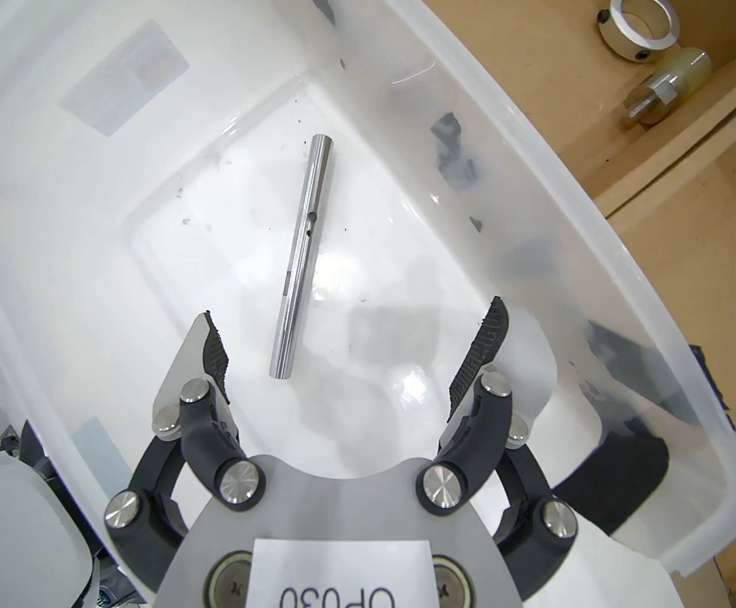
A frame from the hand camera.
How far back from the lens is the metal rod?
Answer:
approximately 18.3 centimeters
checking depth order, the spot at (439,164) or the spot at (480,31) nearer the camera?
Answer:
the spot at (439,164)
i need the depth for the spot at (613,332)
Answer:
approximately 8.9 centimeters
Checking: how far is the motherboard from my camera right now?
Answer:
not in this picture
